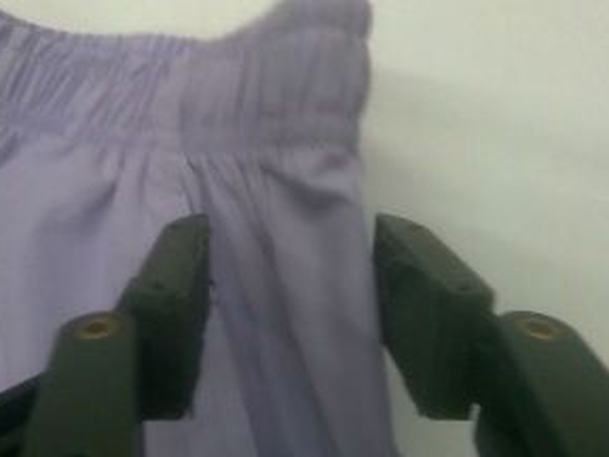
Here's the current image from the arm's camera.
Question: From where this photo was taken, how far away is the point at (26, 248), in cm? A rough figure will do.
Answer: About 14cm.

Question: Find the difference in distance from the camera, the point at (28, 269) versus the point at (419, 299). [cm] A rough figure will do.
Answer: About 6cm further away.

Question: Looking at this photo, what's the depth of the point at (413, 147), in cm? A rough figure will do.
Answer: Around 16cm.

